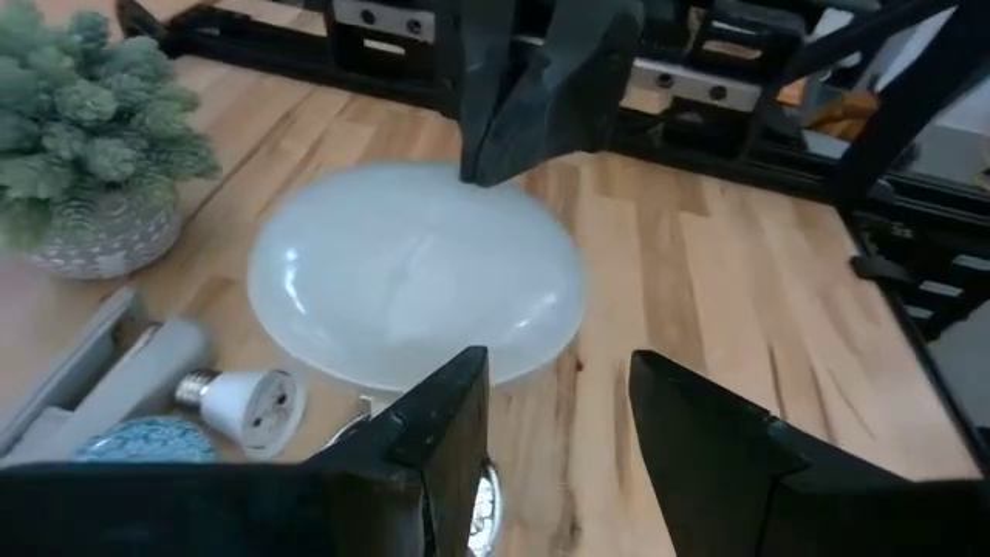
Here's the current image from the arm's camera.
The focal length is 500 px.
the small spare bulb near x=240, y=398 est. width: 0.04 meters
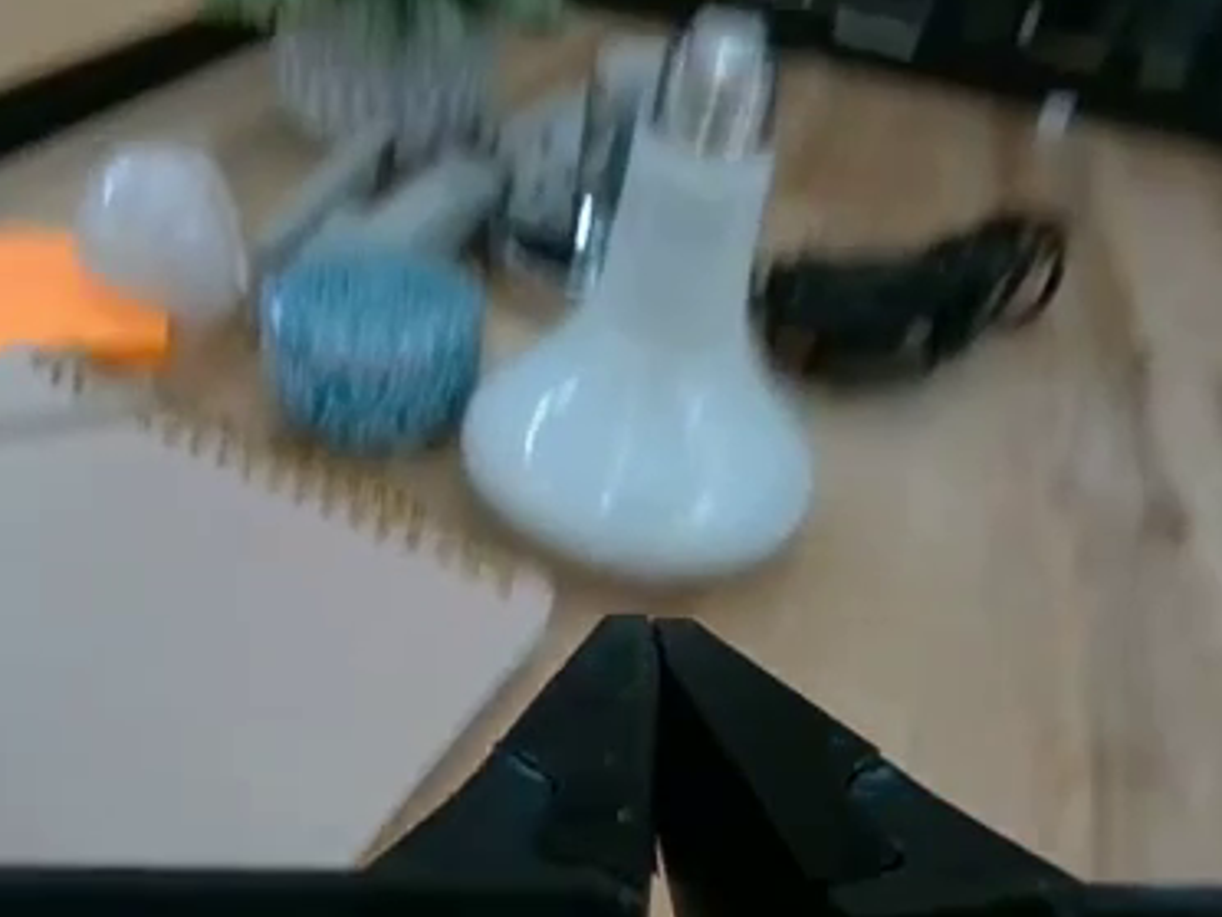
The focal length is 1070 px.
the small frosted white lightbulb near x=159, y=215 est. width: 0.05 meters
